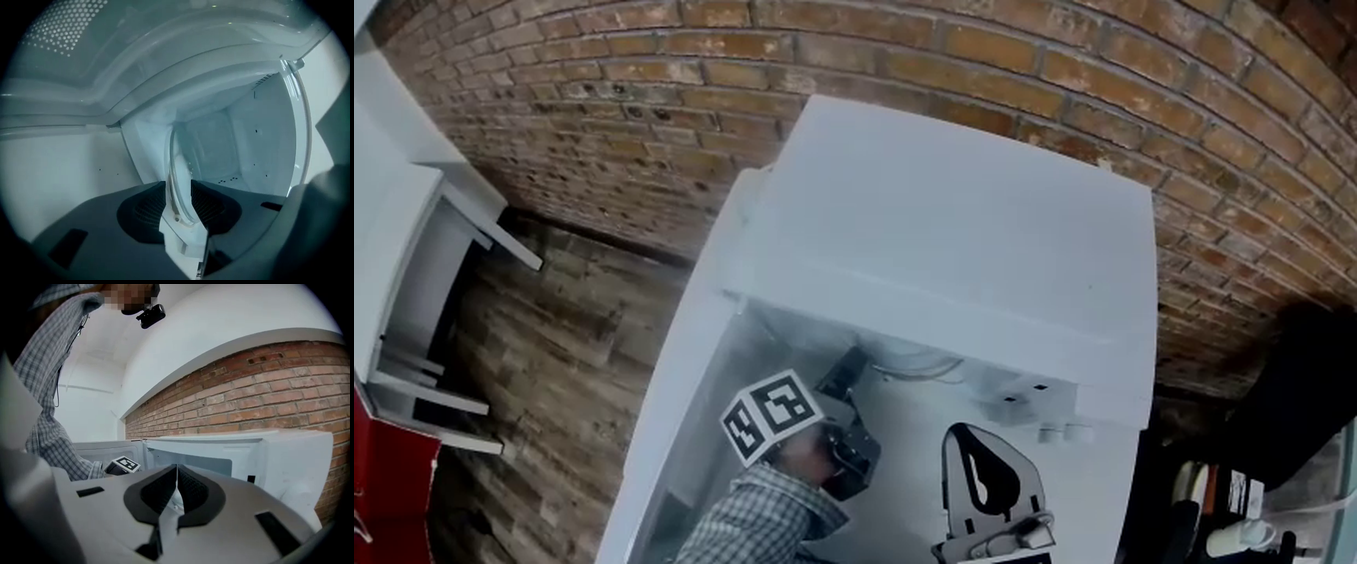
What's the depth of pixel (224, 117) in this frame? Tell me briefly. Approximately 28.5 centimeters.
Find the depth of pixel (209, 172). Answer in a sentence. Pixel (209, 172) sits about 31.1 centimeters away.
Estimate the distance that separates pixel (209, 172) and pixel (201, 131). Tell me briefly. About 17.0 centimeters apart.
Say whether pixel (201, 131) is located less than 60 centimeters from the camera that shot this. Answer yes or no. Yes
